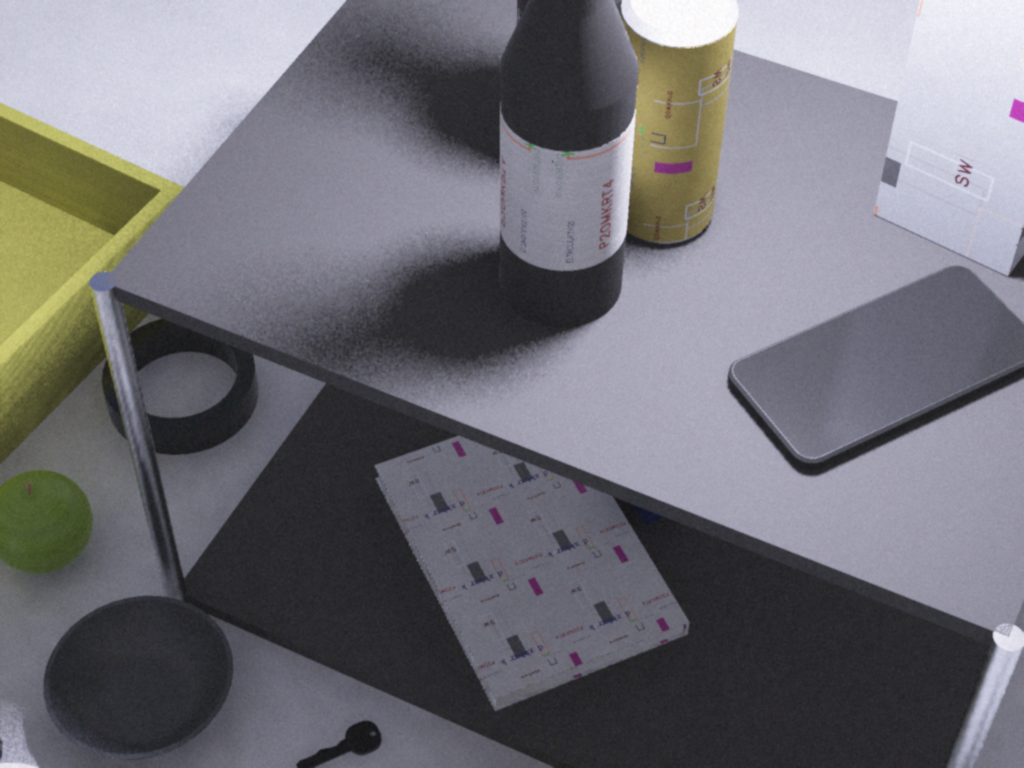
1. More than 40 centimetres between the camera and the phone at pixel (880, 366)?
Yep
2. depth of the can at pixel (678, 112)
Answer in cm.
87.0 centimetres
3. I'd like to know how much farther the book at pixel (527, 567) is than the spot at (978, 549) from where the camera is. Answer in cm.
30.3 centimetres
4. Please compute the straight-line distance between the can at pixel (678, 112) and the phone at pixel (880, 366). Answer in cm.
15.1 centimetres
